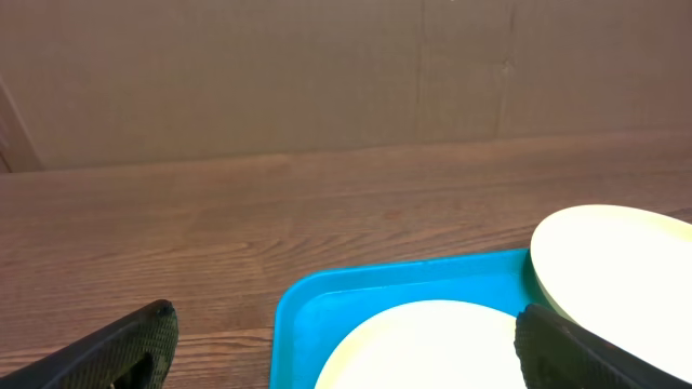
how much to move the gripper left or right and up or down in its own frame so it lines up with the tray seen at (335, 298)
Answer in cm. left 1.0 centimeters and down 15.3 centimeters
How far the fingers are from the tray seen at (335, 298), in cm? 23.2 centimeters
